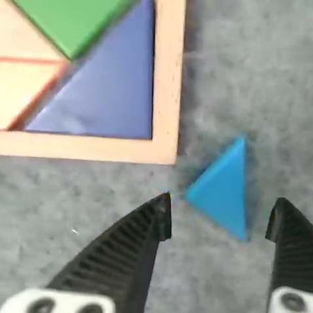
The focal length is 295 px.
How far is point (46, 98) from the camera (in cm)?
10.8
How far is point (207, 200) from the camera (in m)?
0.12
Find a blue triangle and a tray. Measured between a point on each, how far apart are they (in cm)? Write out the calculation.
Blue triangle: at (222, 192), depth ≈ 12.2 cm
Tray: at (167, 78), depth ≈ 10.5 cm
Difference across the image ≈ 4.8 cm
Depth difference = 12.2 - 10.5 = 1.7 cm
Straight-line distance = √(difference across the image² + depth difference²) = √(4.8² + 1.7²) = 5.1 cm
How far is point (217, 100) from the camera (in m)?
0.12
